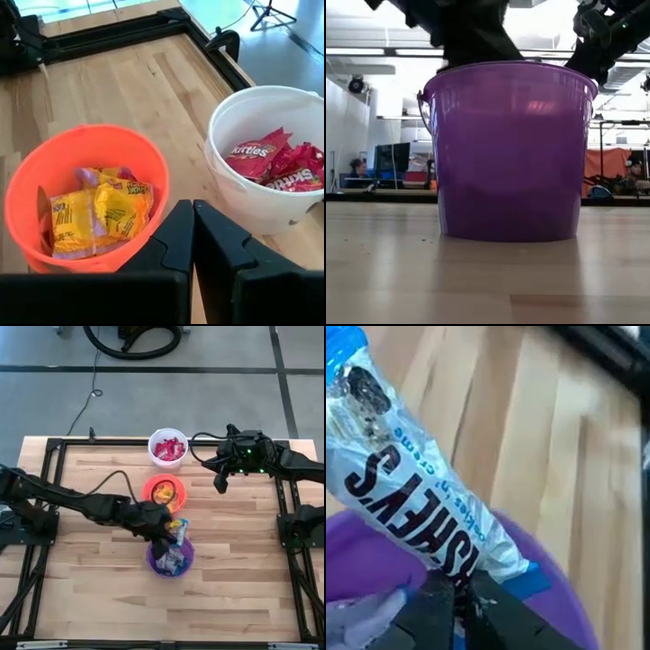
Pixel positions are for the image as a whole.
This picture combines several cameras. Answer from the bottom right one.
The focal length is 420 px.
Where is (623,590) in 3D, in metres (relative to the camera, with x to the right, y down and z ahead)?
(0.120, 0.093, 0.398)

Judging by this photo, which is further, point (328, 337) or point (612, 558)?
point (612, 558)

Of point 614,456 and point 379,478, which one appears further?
point 614,456

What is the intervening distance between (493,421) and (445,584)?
11.88 inches

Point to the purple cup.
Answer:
(326, 581)

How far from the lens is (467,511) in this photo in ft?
0.351

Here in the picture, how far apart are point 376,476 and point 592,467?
14.80 inches

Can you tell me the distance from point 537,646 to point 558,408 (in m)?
0.401

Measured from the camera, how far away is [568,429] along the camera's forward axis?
446 millimetres

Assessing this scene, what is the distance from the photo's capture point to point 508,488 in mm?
362

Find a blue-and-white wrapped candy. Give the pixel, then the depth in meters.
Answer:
(378, 464), 0.089 meters

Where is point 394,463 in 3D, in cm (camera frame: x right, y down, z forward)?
(-2.1, -0.5, 9.2)

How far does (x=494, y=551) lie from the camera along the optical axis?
0.375 feet

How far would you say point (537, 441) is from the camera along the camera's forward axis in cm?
41.0

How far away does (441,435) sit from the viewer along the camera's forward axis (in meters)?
0.339

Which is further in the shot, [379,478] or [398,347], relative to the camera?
[398,347]

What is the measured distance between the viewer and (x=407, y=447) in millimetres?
94

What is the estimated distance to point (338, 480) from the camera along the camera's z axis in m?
0.087

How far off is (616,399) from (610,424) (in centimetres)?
4.6
